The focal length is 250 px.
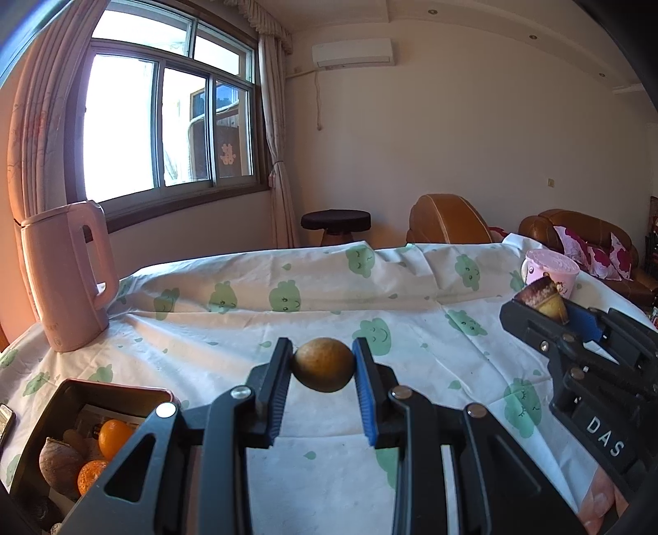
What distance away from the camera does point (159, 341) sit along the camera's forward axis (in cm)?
26.9

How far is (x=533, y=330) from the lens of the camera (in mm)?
88

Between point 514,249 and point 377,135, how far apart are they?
2127 mm

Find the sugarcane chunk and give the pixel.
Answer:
[543,296]

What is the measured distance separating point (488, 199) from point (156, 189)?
2700 millimetres

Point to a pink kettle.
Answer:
(66,280)

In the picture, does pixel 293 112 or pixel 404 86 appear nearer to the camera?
pixel 404 86

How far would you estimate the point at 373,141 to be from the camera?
2.080 meters

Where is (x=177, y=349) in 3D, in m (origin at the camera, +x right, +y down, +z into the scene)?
(-0.171, 0.081, 0.257)

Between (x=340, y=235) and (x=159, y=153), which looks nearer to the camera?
(x=159, y=153)

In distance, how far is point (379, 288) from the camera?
340 mm

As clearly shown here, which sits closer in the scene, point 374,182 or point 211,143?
point 211,143

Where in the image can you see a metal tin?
(68, 397)

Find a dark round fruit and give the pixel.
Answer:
(60,465)

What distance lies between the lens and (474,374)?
199mm

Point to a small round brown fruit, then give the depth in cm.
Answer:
[324, 364], 9.9 cm

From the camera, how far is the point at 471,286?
33.9 centimetres

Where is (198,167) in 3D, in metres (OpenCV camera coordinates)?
(-0.863, -0.800, 1.478)

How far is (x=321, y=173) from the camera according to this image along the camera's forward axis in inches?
91.77

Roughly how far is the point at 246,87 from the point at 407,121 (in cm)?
150.4

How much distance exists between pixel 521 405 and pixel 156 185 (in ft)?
5.305

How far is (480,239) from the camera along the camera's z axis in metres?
1.041
